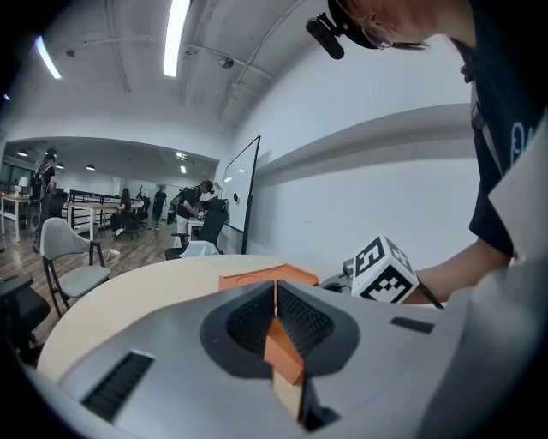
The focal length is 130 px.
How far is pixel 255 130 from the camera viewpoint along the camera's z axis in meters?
1.558

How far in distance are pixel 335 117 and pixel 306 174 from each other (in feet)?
1.443

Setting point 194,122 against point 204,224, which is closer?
point 204,224

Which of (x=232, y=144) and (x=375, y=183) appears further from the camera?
(x=232, y=144)

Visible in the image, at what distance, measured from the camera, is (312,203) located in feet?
2.848

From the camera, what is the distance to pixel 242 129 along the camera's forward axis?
2.157 m

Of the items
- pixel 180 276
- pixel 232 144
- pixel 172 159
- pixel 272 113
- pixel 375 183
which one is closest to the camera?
pixel 180 276

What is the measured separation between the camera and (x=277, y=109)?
1138 millimetres

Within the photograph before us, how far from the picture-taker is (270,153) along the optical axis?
3.723 ft

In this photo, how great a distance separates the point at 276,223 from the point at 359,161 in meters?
0.816

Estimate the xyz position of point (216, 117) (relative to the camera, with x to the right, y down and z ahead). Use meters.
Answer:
(-1.410, -2.440, 2.486)

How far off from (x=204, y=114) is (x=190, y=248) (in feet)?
10.289

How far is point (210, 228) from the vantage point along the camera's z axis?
4.890 feet

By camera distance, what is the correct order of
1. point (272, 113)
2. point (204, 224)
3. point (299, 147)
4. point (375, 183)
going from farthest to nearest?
point (204, 224), point (272, 113), point (299, 147), point (375, 183)

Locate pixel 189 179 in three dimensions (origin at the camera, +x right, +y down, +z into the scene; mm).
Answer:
(-3040, -1417, 4032)

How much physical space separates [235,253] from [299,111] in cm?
195.9

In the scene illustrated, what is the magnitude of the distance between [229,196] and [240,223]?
0.565 meters

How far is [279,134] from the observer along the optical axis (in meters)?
1.041

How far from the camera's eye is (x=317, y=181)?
0.855m

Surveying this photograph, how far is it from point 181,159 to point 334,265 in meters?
5.201

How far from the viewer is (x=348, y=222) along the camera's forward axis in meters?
0.651

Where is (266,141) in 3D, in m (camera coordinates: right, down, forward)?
(-0.085, -0.821, 1.236)

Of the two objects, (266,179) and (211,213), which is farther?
(211,213)
